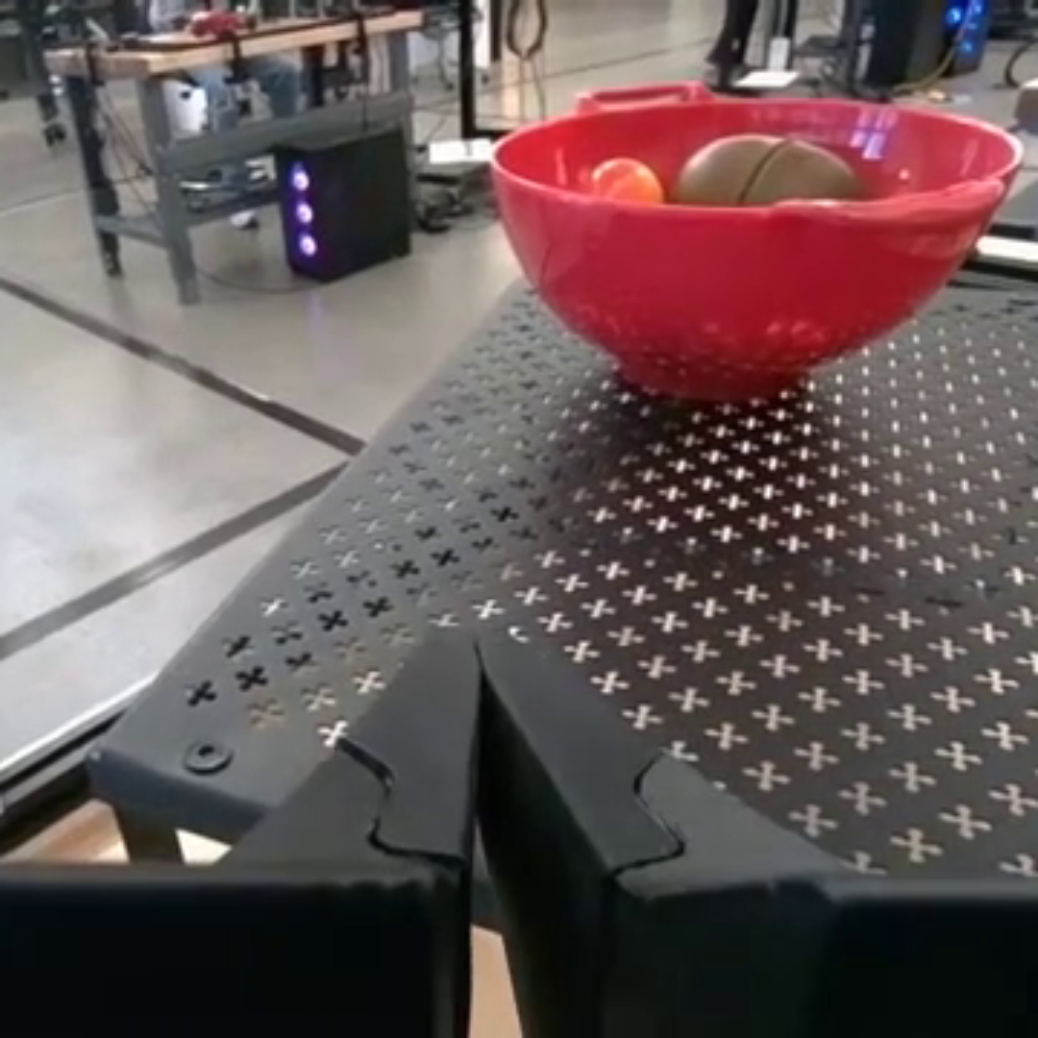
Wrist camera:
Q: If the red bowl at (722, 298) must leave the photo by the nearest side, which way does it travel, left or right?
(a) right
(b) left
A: (a)
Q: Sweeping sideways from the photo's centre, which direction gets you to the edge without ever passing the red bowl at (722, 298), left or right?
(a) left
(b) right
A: (a)
